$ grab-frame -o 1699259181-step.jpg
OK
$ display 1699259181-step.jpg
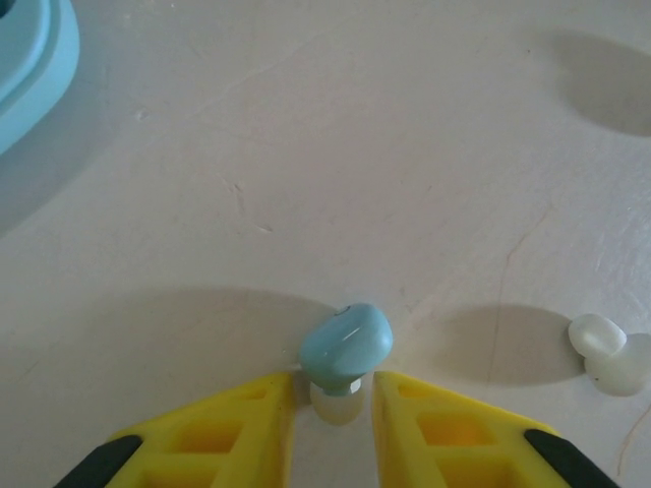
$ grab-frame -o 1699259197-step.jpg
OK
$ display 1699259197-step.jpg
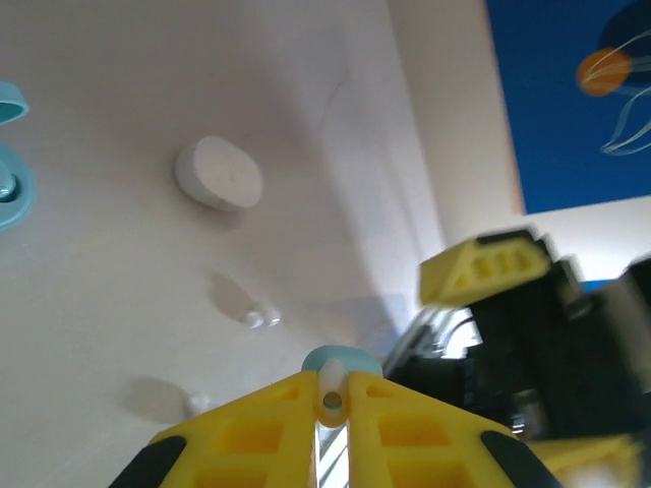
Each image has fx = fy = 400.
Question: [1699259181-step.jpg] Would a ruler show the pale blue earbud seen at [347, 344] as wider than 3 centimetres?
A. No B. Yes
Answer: A

